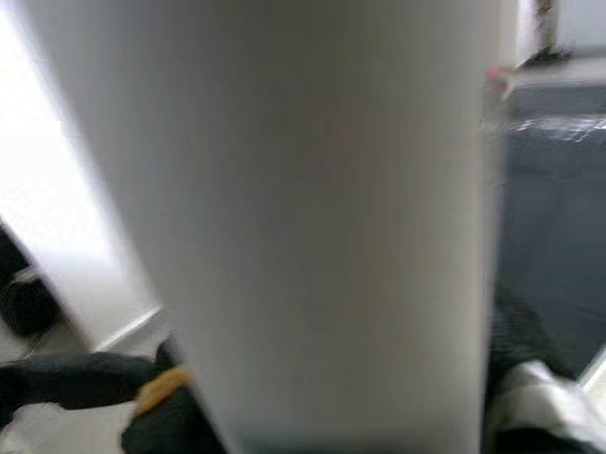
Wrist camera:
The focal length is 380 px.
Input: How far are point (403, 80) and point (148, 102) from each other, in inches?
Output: about 1.1 in
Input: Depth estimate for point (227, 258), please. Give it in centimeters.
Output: about 5.0 cm
